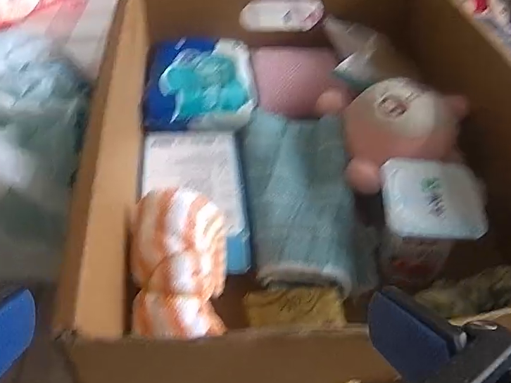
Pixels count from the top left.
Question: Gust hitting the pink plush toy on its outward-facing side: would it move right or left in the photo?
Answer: left

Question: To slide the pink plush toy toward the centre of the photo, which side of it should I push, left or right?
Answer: right

